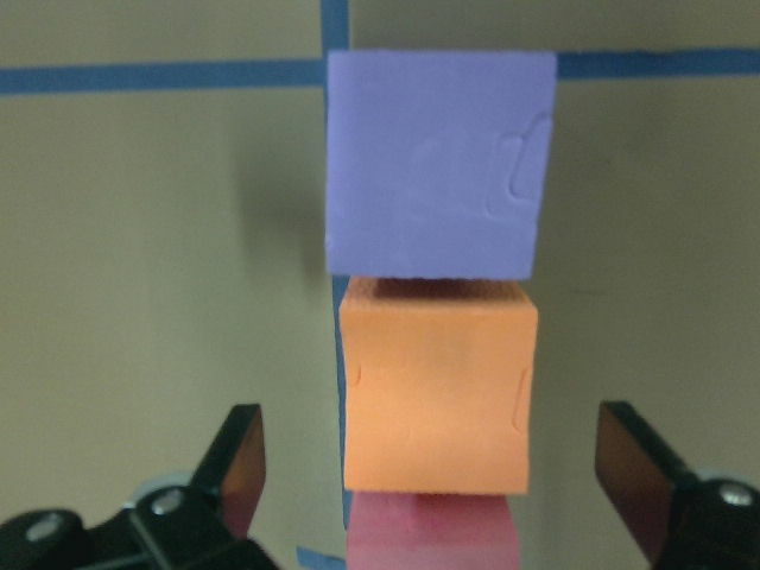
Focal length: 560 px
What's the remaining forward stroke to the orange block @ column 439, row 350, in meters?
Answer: 0.005 meters.
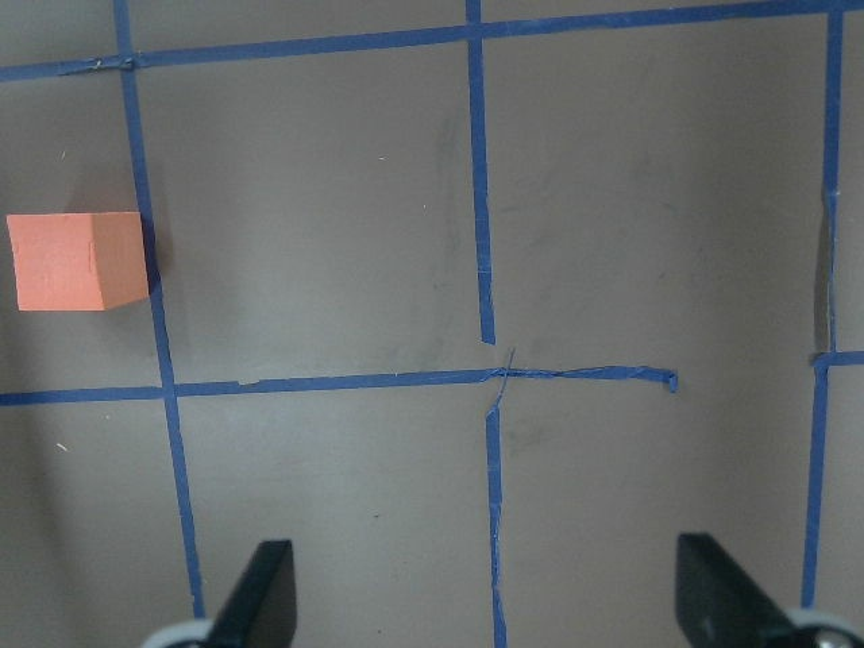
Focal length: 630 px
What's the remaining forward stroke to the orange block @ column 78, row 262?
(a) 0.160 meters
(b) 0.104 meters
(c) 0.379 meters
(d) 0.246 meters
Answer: d
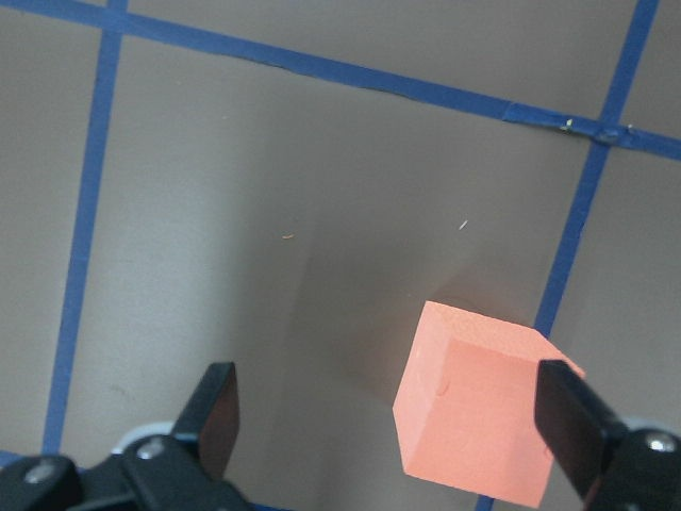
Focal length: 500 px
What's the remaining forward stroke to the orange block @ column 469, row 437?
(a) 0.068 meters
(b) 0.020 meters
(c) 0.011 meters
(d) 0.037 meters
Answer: d
